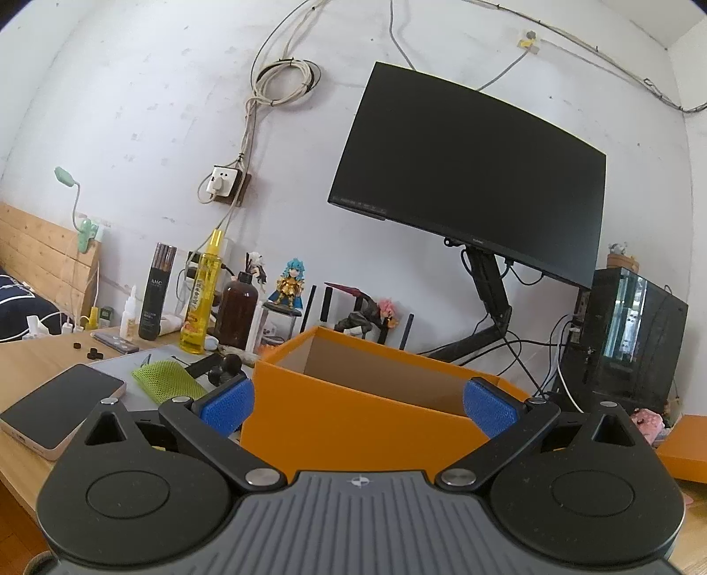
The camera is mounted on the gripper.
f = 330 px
Looking at this photo, what's the depth of the open orange box located at (353, 420), in cm? Tell me briefly. Looks like 21.7 cm.
Which one's further back, the black monitor located at (468, 177) or the point at (300, 135)? Tell me briefly. That's the point at (300, 135).
What depth does the camera see the point at (459, 451) at, in cm? Tell me briefly. 21.6 cm from the camera.
Estimate how far from the lens the black PC case located at (628, 336) is. [cm] Tell me briefly. It's roughly 67.4 cm from the lens.
What depth would a depth sensor at the camera report for the point at (374, 448), in cm? Tell me briefly. The point at (374, 448) sits about 21.7 cm away.
